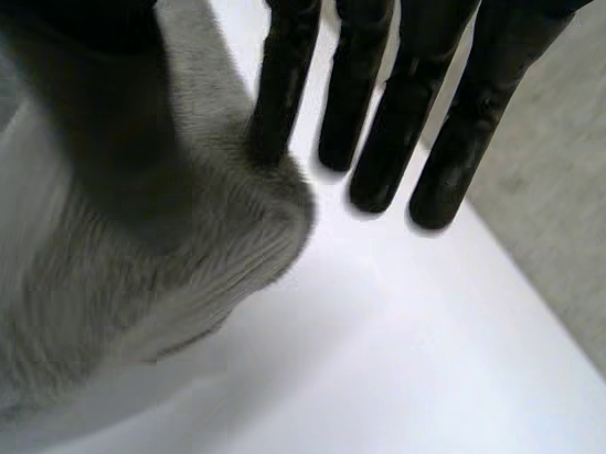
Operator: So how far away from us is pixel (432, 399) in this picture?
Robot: 0.434 m
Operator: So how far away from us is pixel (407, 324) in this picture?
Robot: 0.474 m
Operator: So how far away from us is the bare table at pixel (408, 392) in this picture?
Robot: 0.427 m
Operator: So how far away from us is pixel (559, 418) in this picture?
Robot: 0.507 m
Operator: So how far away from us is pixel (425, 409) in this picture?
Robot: 0.425 m
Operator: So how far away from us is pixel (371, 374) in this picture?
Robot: 0.419 m
